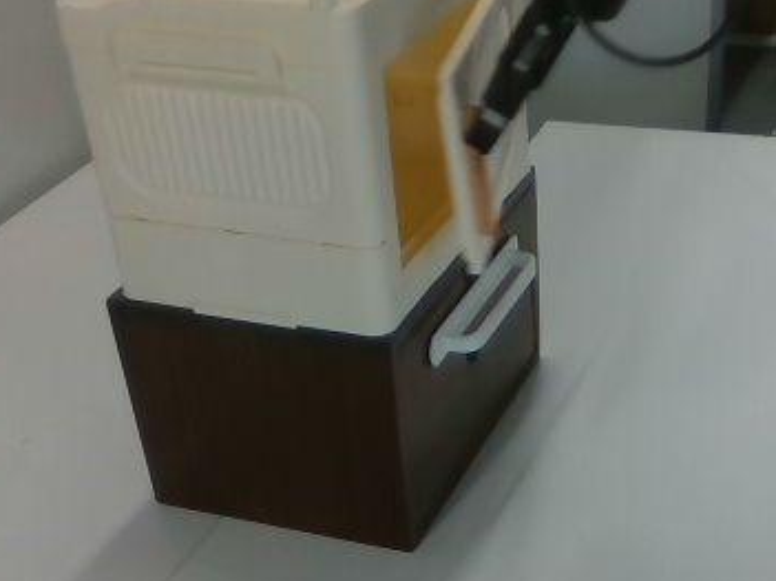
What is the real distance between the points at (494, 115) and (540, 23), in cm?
8.6
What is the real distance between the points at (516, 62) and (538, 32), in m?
0.029
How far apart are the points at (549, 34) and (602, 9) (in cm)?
3.7
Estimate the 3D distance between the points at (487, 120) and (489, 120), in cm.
0.2
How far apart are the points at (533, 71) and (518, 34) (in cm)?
4.8
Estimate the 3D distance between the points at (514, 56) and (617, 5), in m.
0.077
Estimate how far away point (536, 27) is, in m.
0.887
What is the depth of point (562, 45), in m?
0.908
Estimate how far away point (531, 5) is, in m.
0.925
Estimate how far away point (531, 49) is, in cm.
88.4
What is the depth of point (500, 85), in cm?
90.3
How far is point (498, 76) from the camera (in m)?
0.896
